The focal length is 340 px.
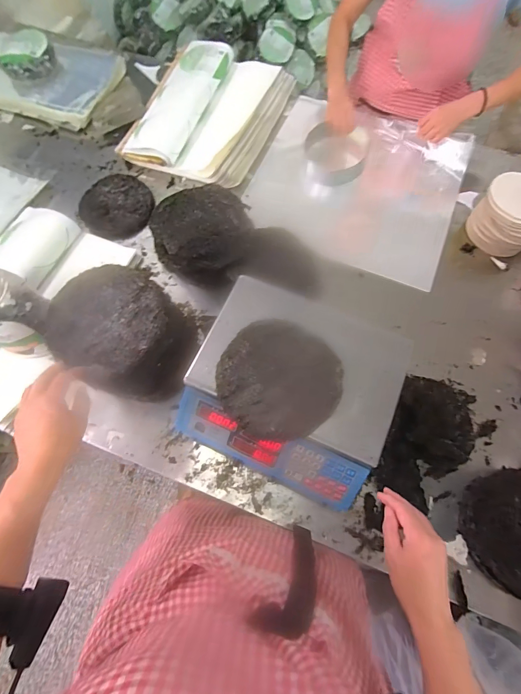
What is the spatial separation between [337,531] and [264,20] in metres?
2.07

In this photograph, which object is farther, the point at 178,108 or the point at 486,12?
the point at 178,108

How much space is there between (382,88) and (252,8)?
1.04m

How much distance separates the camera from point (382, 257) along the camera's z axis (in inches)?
48.84

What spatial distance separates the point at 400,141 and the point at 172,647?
120.9 centimetres

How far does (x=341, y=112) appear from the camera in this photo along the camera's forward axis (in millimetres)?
921

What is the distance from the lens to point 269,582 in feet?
1.27

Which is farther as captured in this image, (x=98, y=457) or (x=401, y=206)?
(x=98, y=457)

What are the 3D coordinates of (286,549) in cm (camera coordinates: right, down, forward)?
(3.7, 28.1, 47.8)

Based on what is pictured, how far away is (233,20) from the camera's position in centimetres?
158.6

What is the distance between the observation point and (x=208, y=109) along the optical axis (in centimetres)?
102.6

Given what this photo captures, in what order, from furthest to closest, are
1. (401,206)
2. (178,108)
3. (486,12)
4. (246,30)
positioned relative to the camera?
(246,30), (401,206), (178,108), (486,12)

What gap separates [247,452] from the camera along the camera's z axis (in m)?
0.60

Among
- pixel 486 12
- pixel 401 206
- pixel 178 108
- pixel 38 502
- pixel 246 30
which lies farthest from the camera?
pixel 246 30

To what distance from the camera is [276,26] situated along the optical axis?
1.59 m

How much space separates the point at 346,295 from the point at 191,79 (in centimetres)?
83.5

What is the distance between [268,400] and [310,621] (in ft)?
0.91

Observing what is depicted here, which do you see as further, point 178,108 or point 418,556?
point 178,108

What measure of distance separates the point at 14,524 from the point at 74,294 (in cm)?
38.2

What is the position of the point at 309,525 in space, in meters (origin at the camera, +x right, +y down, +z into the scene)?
(0.093, 0.338, 0.651)

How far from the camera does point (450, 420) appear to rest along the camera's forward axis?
0.72 m

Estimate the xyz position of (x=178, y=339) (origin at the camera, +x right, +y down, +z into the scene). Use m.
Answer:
(-0.153, -0.014, 0.638)

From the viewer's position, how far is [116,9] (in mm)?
1897
